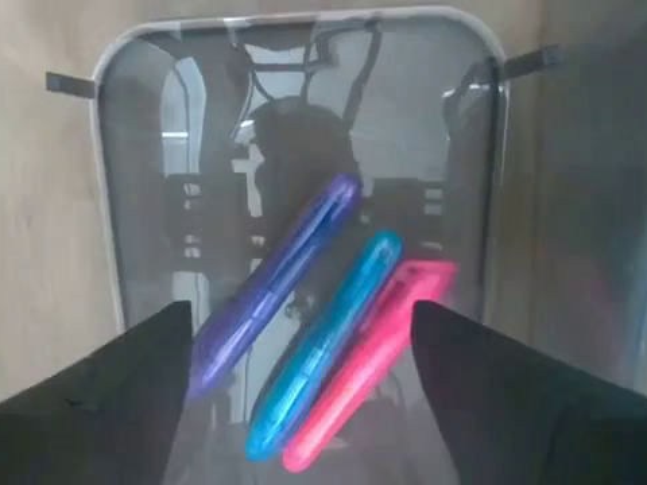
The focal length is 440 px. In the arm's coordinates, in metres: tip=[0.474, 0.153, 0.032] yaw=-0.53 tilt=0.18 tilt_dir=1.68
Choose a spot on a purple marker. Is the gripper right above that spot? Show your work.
Purple marker: at (274, 284)
Going straight down, the gripper lands at: (307, 279)
Gap right in the image: about -0.009 m
Gap up in the image: about 0.002 m
Image right, in the arm's axes = (cos(yaw), sin(yaw)) = (cos(-0.53), sin(-0.53)) = (0.863, -0.506)
Image up, in the arm's axes = (-sin(yaw), cos(yaw)) = (0.506, 0.863)
Move = gap right * image right + gap up * image up = -0.009 * (0.863, -0.506) + 0.002 * (0.506, 0.863) = (-0.007, 0.006) m
Goal = tip + move = (0.474, 0.153) + (-0.007, 0.006) = (0.467, 0.159) m
Distance to move = sqrt((-0.007)^2 + 0.006^2) = 0.009 m
Lined up (within 0.02 m)? 0.009 < 0.02, so yes
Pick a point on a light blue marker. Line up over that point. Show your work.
Light blue marker: at (324, 342)
Going straight down, the gripper lands at: (307, 279)
Gap right in the image: about 0.006 m
Gap up in the image: about -0.016 m
Image right, in the arm's axes = (cos(yaw), sin(yaw)) = (cos(-0.53), sin(-0.53)) = (0.863, -0.506)
Image up, in the arm's axes = (-sin(yaw), cos(yaw)) = (0.506, 0.863)
Move = gap right * image right + gap up * image up = 0.006 * (0.863, -0.506) + (-0.016) * (0.506, 0.863) = (-0.003, -0.017) m
Goal = tip + move = (0.474, 0.153) + (-0.003, -0.017) = (0.471, 0.136) m
Distance to move = sqrt((-0.003)^2 + (-0.017)^2) = 0.017 m
Lined up already (within 0.02 m)? 0.017 < 0.02, so yes
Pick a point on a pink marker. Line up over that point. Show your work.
Pink marker: at (364, 363)
Going straight down, the gripper lands at: (307, 279)
Gap right in the image: about 0.018 m
Gap up in the image: about -0.022 m
Image right, in the arm's axes = (cos(yaw), sin(yaw)) = (cos(-0.53), sin(-0.53)) = (0.863, -0.506)
Image up, in the arm's axes = (-sin(yaw), cos(yaw)) = (0.506, 0.863)
Move = gap right * image right + gap up * image up = 0.018 * (0.863, -0.506) + (-0.022) * (0.506, 0.863) = (0.004, -0.028) m
Goal = tip + move = (0.474, 0.153) + (0.004, -0.028) = (0.478, 0.125) m
Distance to move = sqrt(0.004^2 + (-0.028)^2) = 0.028 m
Lined up already (within 0.02 m)? 0.028 >= 0.02, so no
